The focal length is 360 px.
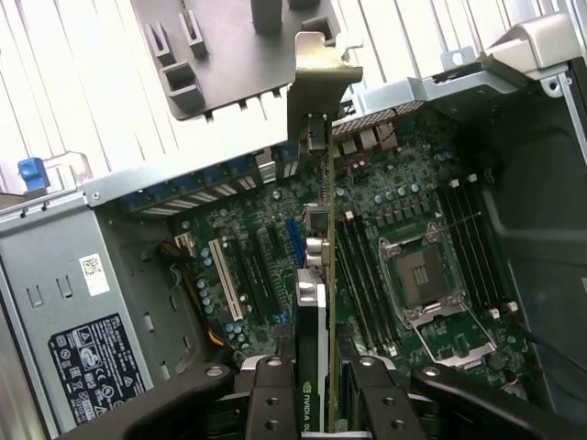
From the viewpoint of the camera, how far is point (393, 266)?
0.39m

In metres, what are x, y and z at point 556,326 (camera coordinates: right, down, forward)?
(0.254, 0.098, 0.343)

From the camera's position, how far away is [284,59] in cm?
40.1

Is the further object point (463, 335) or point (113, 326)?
point (463, 335)

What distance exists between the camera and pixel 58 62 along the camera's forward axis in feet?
1.31

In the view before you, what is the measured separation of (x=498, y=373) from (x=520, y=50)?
32.7cm

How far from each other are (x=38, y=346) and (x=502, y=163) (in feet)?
1.35

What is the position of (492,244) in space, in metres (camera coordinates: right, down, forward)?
(0.219, 0.021, 0.391)

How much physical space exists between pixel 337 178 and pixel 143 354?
9.81 inches

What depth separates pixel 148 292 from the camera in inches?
10.97

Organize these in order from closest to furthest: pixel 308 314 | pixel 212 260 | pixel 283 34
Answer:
pixel 308 314, pixel 212 260, pixel 283 34

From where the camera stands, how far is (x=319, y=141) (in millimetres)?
142

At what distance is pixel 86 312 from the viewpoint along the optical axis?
0.769ft

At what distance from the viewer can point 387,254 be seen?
384mm

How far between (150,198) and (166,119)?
166 millimetres

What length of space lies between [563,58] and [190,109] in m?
0.33

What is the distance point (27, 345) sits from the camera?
0.760 feet

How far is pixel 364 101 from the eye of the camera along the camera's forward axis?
236mm

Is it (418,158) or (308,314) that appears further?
(418,158)

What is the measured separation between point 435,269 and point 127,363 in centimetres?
30.7

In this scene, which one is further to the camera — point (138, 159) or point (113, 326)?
point (138, 159)

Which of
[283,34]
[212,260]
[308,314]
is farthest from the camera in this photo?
[283,34]

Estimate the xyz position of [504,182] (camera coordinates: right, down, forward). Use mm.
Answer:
(211, -41, 355)
